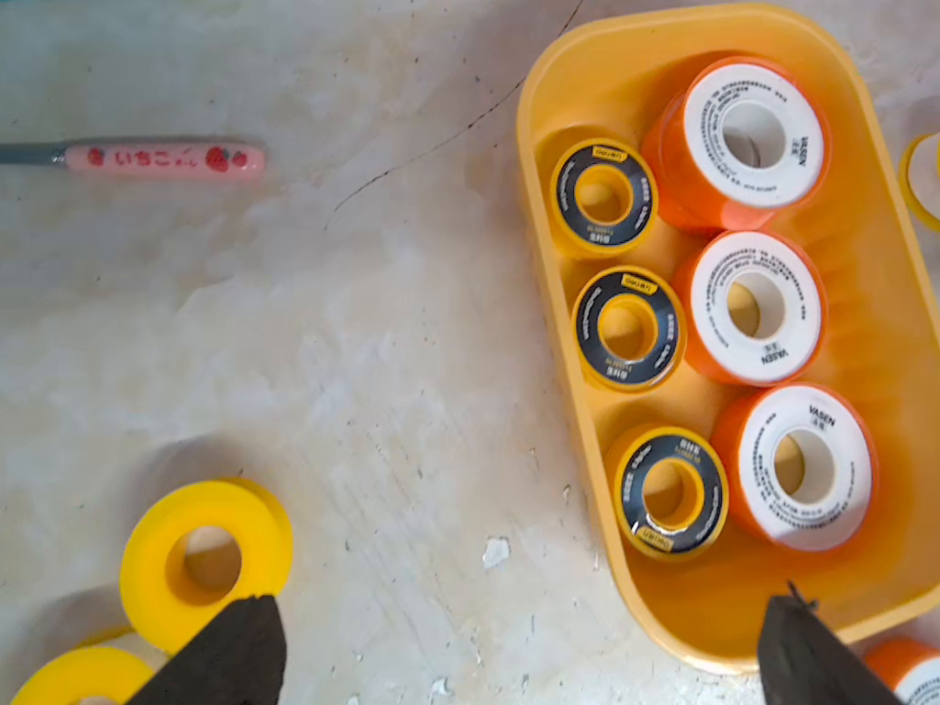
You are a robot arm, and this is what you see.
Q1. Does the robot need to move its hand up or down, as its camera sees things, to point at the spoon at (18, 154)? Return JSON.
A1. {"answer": "up"}

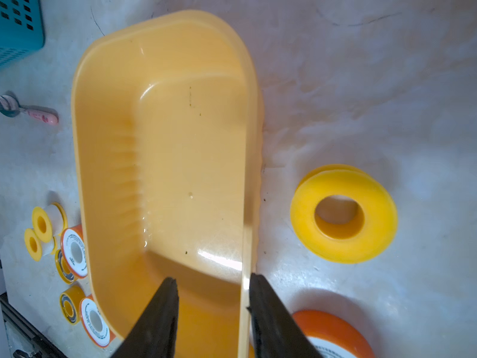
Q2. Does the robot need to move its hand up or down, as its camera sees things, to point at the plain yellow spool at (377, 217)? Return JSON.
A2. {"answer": "up"}

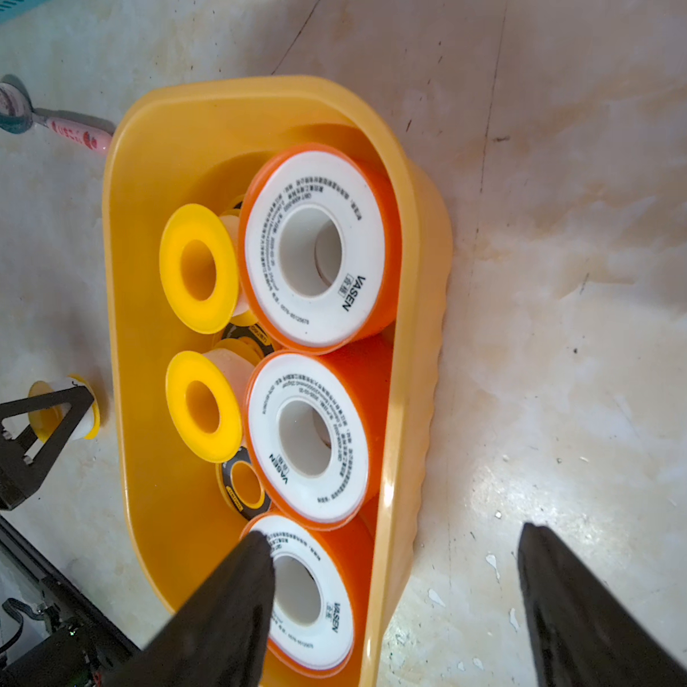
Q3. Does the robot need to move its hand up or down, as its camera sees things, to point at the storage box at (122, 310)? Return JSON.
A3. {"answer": "up"}

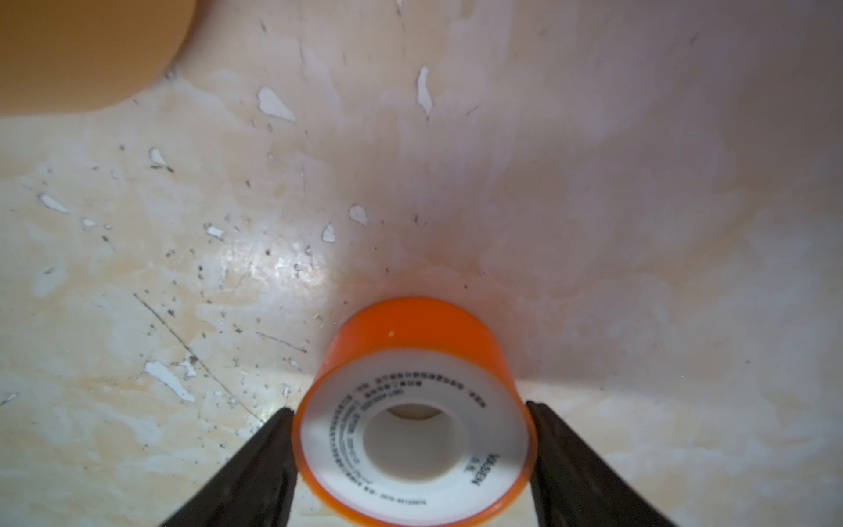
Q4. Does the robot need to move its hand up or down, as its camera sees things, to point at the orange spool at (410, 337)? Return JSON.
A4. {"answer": "up"}

